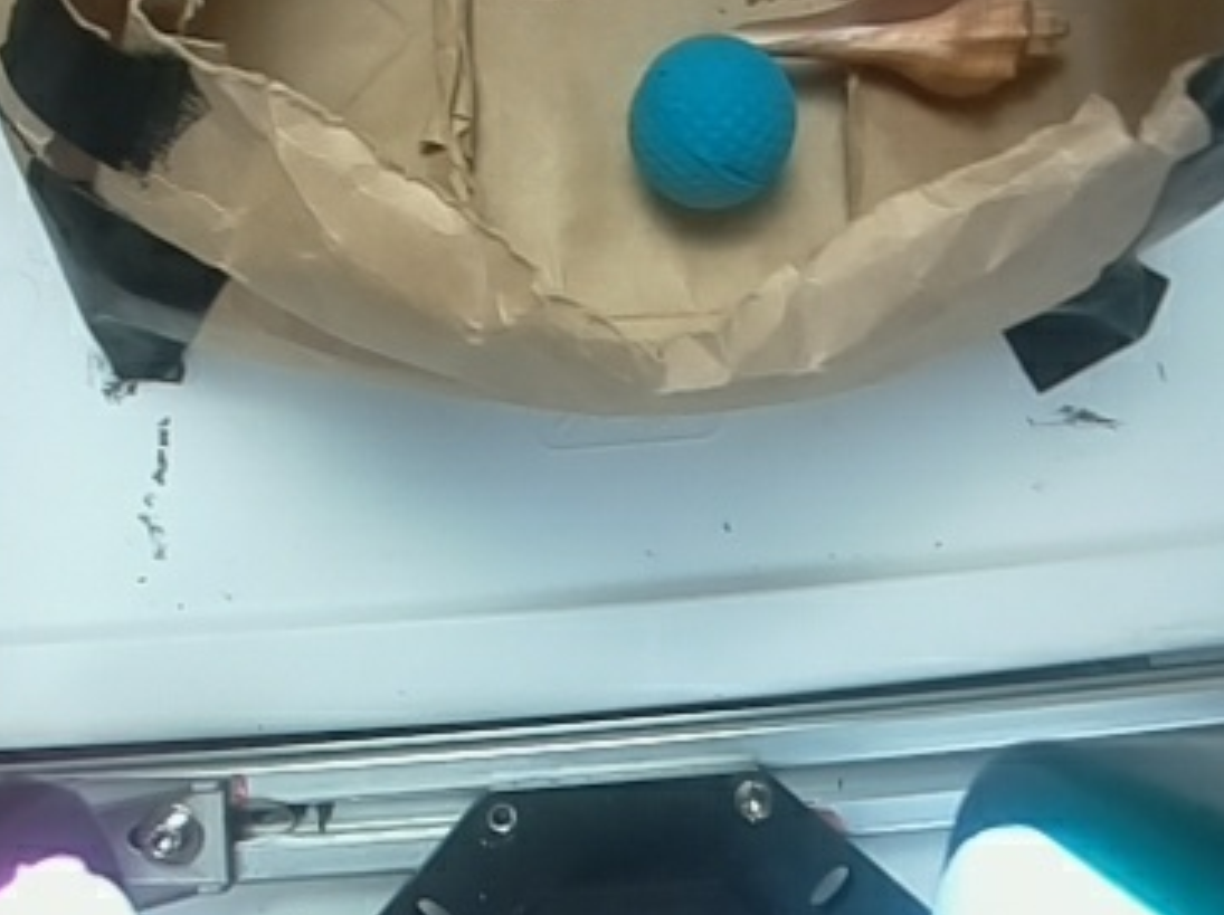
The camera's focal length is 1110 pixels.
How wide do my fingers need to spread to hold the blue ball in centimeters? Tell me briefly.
Looks like 3.8 centimetres.
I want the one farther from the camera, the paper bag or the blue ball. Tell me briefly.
The blue ball is further away.
